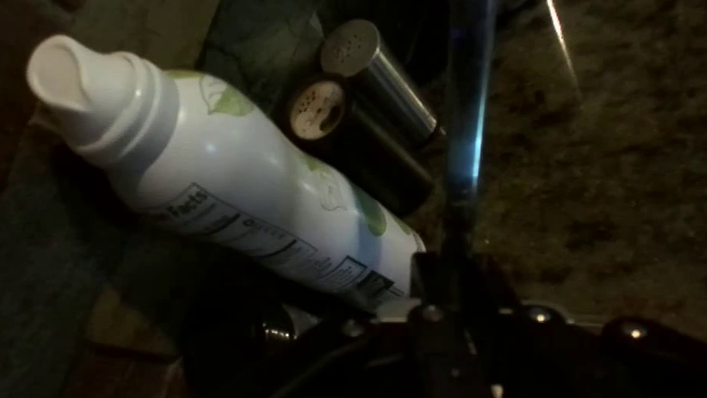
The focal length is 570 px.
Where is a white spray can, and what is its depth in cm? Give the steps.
Pixel: (206, 169)
Endpoints: (193, 236), (249, 101)
Size in pixels = sqrt((249 - 193)^2 + (236 - 101)^2) = 146 px
Real size ≈ 4.7 cm
Depth = focal length * real size / size in pixels = 570 * 4.7 / 146 = 18.3 cm
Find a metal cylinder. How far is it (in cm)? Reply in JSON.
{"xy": [358, 57], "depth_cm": 26.6}
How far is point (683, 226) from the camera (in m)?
0.254
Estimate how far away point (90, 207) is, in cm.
19.4
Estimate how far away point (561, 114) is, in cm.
29.6
